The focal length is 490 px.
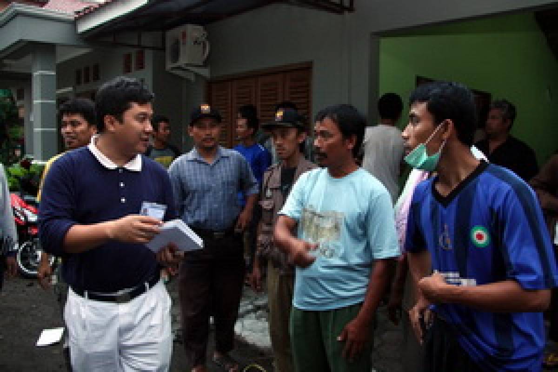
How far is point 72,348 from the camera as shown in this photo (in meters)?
2.24

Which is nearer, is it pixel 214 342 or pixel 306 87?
pixel 214 342

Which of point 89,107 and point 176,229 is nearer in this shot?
point 176,229

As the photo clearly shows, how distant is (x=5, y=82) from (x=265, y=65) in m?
12.4

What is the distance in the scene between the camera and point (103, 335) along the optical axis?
2160 mm

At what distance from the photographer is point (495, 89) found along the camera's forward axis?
26.3 ft

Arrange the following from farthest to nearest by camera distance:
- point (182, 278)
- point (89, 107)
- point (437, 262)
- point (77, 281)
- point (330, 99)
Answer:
point (330, 99)
point (182, 278)
point (89, 107)
point (77, 281)
point (437, 262)

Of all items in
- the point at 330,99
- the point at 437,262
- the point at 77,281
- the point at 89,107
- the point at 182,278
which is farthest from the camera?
the point at 330,99

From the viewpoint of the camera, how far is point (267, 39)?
7566 mm

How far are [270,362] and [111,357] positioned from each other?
205 centimetres

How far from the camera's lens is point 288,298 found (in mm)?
3094

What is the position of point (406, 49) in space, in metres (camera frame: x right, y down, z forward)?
(1.79, -1.92, 6.82)

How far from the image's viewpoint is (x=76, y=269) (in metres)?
2.20

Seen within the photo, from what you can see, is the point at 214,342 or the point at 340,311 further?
the point at 214,342

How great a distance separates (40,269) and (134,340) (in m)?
1.33

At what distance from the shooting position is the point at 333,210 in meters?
2.41

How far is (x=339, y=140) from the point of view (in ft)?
8.30

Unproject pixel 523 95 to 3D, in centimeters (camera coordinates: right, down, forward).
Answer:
(443, -164, 880)

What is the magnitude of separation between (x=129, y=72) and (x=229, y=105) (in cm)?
303

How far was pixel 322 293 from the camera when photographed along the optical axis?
2.38 metres

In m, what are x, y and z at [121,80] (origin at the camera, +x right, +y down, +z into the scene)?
(-0.73, -0.49, 2.26)

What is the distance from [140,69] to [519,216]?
917 cm

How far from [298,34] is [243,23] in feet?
4.36
